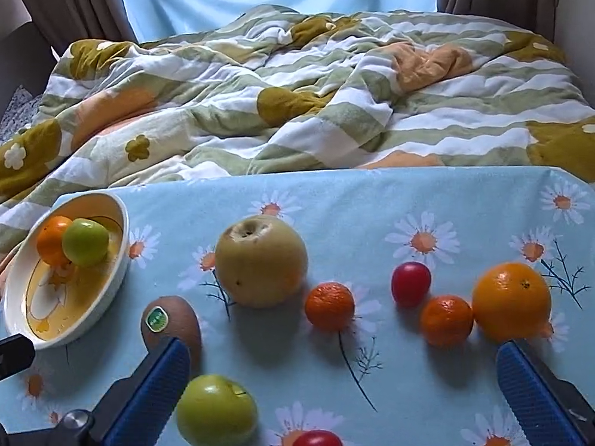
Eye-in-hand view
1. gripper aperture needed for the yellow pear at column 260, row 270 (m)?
0.069 m
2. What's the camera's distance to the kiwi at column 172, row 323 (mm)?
250 mm
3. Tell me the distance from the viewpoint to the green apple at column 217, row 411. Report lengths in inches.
7.7 in
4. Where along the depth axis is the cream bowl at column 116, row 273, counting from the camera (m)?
0.285 m
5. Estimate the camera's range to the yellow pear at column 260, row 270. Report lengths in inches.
9.9 in
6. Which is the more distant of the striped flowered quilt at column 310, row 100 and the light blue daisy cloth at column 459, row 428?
the striped flowered quilt
